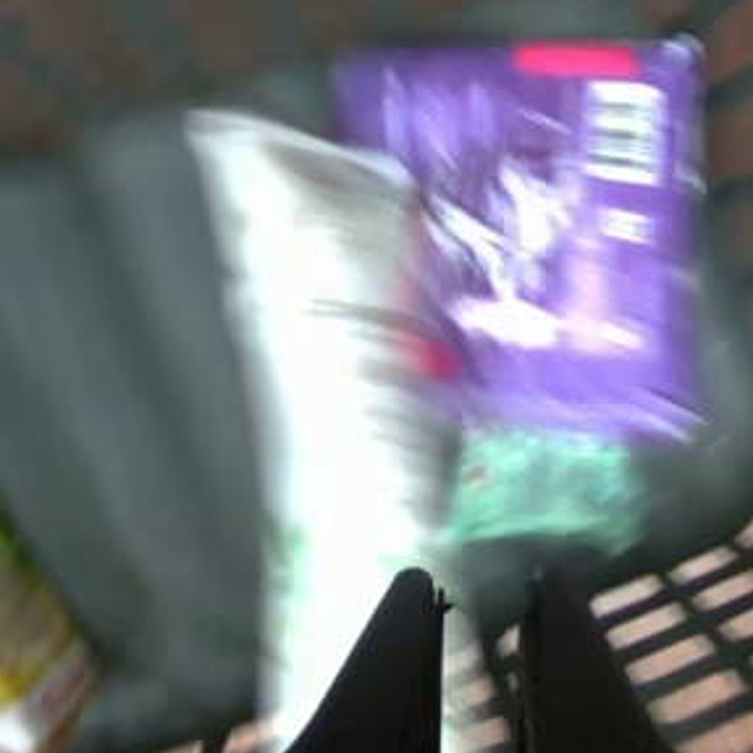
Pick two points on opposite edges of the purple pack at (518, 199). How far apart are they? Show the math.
Actual span ≈ 12.7 cm
Endpoints: (518, 43), (518, 423)
Apparent span = 423 - 43 = 380 px
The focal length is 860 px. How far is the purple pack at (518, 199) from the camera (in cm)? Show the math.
Distance = focal length · actual span / apparent span = 860 · 12.7 / 380 = 28.7 cm
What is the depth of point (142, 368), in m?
0.325
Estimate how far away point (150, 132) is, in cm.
32.0
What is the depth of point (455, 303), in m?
0.280
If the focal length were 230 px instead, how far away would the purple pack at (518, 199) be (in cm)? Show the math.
Distance = focal length · actual span / apparent span = 230 · 12.7 / 380 = 7.7 cm
